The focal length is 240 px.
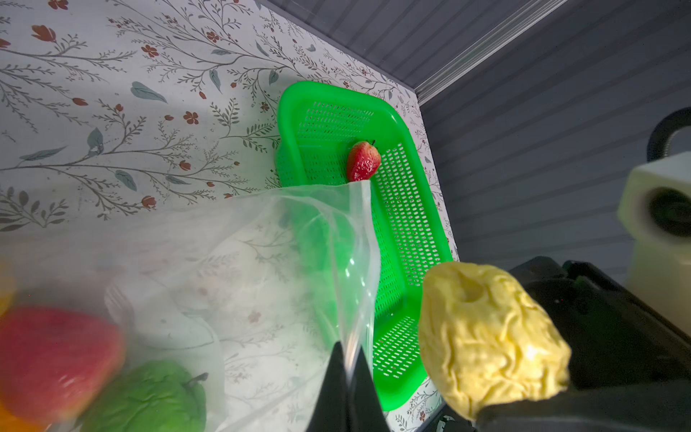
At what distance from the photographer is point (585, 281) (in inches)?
5.85

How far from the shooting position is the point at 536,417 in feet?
0.313

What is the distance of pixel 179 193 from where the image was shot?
0.266 meters

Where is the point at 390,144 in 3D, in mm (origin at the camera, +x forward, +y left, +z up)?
(450, -82, 123)

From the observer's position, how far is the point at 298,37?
0.457 m

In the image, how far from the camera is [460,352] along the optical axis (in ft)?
0.332

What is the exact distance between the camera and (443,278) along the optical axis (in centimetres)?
11.9

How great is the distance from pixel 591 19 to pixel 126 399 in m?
0.895

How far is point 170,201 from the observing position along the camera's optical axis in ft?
0.849

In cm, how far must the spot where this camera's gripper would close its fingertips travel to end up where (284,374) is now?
20.6

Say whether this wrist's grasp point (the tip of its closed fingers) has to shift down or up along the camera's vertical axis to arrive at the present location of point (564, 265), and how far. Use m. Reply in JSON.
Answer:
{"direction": "up", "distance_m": 0.019}

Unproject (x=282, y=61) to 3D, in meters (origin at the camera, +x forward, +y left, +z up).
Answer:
(0.416, 0.109, 0.247)

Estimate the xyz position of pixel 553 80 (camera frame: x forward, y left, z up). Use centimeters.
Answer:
(55.3, -47.4, 28.9)

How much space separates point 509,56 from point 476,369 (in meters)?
0.773

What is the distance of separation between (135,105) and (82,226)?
13.0 centimetres

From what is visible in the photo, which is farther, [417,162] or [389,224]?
[389,224]

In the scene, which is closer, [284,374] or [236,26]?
[284,374]

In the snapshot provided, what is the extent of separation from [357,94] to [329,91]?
0.055 metres

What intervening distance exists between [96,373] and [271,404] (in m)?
0.150

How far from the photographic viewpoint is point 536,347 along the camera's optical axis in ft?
0.311

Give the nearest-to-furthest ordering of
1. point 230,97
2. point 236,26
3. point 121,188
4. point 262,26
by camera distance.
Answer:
point 121,188 → point 230,97 → point 236,26 → point 262,26

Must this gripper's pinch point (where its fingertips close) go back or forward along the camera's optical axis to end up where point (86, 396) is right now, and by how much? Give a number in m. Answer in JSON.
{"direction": "forward", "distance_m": 0.059}

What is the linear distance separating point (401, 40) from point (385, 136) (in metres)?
0.313

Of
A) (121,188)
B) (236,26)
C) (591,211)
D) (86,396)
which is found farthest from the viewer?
(591,211)

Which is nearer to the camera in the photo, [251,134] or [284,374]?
[284,374]

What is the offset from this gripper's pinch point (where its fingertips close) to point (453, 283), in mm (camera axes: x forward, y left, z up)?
(22, -52, 20)

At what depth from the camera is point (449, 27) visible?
1.927 feet
